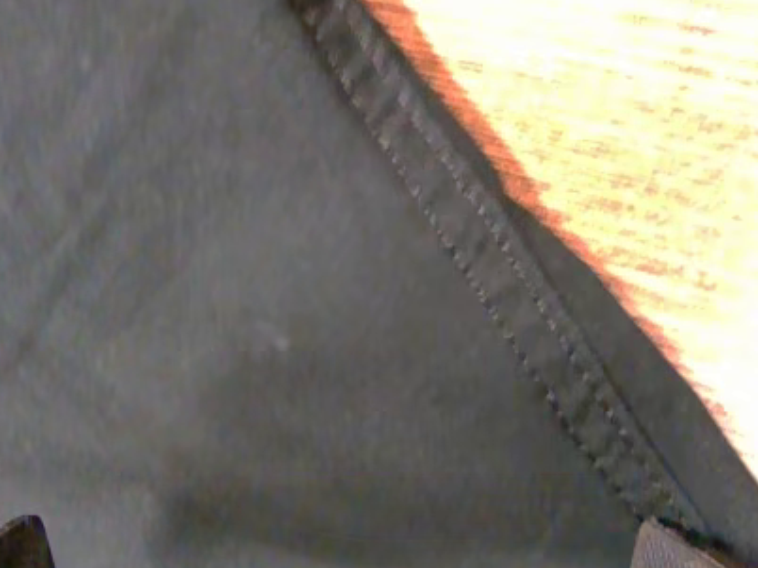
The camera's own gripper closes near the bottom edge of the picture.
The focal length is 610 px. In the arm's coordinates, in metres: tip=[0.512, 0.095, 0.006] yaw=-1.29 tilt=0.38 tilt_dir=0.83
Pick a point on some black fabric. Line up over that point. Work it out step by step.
Black fabric: pixel (136, 272)
Going straight down, the gripper lands at: (370, 516)
Offset right in the picture ~ -0.045 m
Offset up in the picture ~ 0.042 m
Picture right, in the arm's axes = (cos(yaw), sin(yaw)) = (cos(-1.29), sin(-1.29)) = (0.277, -0.961)
Picture up, in the arm's axes = (-sin(yaw), cos(yaw)) = (0.961, 0.277)
Move = offset right * picture right + offset up * picture up = -0.045 * (0.277, -0.961) + 0.042 * (0.961, 0.277) = (0.028, 0.055) m
Target = tip + move = (0.512, 0.095) + (0.028, 0.055) = (0.540, 0.150) m
Distance to move = sqrt(0.028**2 + 0.055**2) = 0.062 m
Already lined up (within 0.02 m)? 0.062 >= 0.02, so no
